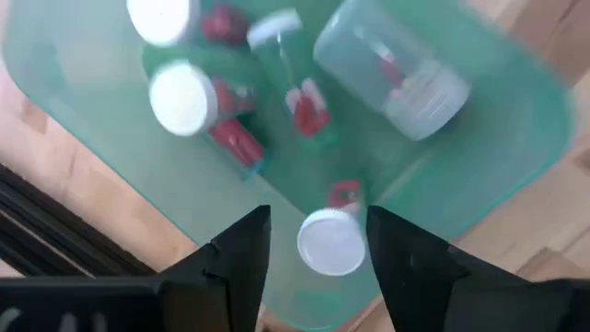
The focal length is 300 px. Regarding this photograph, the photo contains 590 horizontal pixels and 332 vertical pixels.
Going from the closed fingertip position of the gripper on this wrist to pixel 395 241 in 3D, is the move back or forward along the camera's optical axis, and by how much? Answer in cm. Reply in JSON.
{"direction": "back", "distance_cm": 2.6}

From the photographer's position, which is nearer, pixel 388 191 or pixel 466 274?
pixel 466 274

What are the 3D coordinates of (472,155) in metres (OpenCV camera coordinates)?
(0.094, -0.007, 0.159)

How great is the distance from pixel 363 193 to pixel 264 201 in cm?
6.6

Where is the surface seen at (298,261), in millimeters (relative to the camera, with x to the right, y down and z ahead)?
(1, 65, 207)

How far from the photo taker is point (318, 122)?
0.150 m

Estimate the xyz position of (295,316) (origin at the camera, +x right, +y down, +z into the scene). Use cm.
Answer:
(-0.1, 11.1, 22.2)

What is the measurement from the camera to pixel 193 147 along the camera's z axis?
7.97 inches

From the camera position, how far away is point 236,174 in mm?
199

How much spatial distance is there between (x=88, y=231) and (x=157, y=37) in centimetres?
19.7

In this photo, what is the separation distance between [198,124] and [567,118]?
0.176m

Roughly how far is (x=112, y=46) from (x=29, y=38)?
72 millimetres

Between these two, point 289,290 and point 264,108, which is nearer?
point 264,108

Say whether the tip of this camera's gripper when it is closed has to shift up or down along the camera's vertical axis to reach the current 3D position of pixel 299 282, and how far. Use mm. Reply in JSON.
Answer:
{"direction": "down", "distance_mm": 62}

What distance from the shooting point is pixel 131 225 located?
0.788ft

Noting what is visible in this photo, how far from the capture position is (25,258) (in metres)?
0.277

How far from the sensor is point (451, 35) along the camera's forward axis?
0.145 metres

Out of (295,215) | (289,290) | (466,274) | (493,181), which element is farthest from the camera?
(289,290)

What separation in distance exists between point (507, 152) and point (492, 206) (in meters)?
0.031

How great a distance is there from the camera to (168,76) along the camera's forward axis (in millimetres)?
135

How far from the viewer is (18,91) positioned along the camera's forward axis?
230 mm

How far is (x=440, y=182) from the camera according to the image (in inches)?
6.58

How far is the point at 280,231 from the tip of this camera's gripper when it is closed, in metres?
0.099

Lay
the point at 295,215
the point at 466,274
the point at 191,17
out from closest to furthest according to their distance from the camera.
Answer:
1. the point at 466,274
2. the point at 191,17
3. the point at 295,215

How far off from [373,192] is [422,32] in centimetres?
8.9

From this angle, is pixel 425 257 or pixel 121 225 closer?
pixel 425 257

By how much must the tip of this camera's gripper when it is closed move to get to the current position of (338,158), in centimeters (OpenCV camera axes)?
(1.5, -2.5, 6.8)
